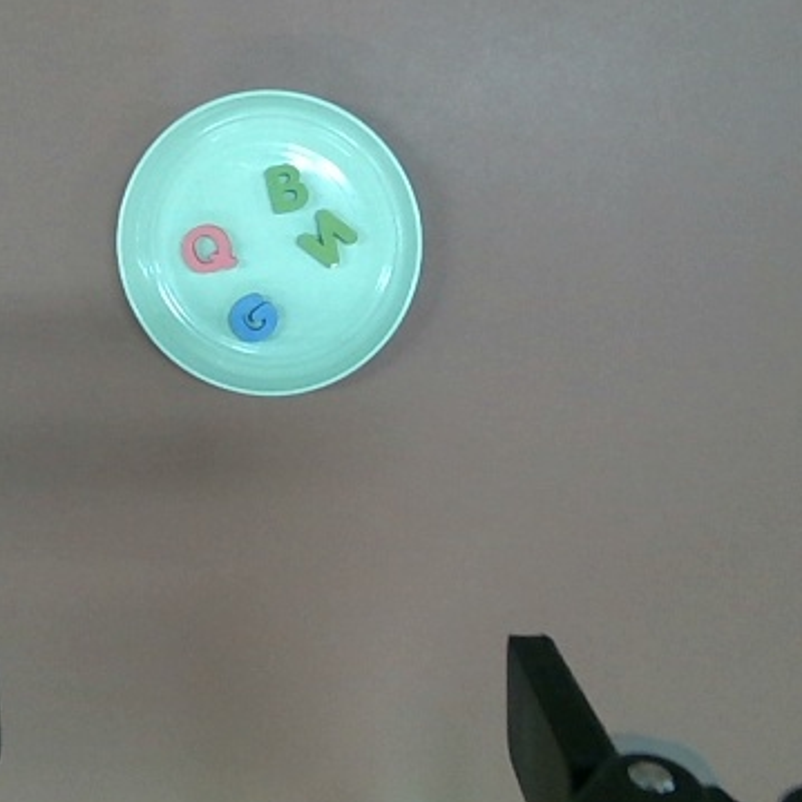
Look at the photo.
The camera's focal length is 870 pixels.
What lateral offset separates the green letter @ [336, 233] from the gripper's fingertips? I need it in meters. Round it. Return JSON. Count left as positive.
Answer:
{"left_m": -0.03}
Forward gap along the approach axis between gripper tips and the green letter @ [336, 233]? I need it in meters. Round it. Return JSON.
Answer:
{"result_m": 0.42}
In the gripper's frame of reference, is the green letter @ [336, 233] up or down from the jaws' axis, and how much? I need it in meters. Round it. Return JSON. Count up as positive.
Answer:
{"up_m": 0.08}
